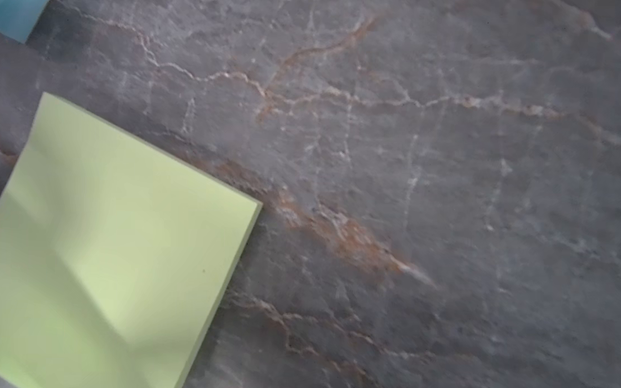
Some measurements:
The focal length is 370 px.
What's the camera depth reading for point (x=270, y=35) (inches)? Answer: 4.7 inches.
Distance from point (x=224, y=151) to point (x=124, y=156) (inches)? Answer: 1.2 inches.
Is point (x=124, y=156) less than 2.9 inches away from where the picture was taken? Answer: No.
